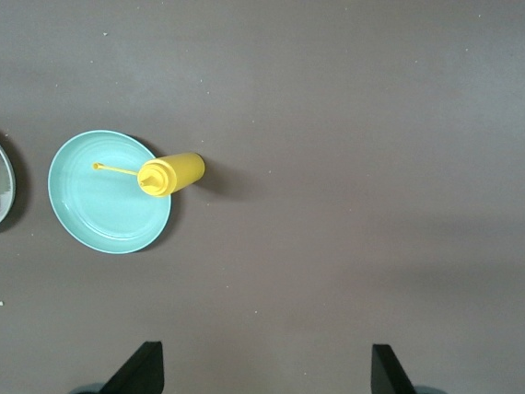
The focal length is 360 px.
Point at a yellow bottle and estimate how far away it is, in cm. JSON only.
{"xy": [170, 173], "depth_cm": 43.0}
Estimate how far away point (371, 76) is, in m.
0.520
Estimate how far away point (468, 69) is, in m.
0.511
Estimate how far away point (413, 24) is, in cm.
50.0
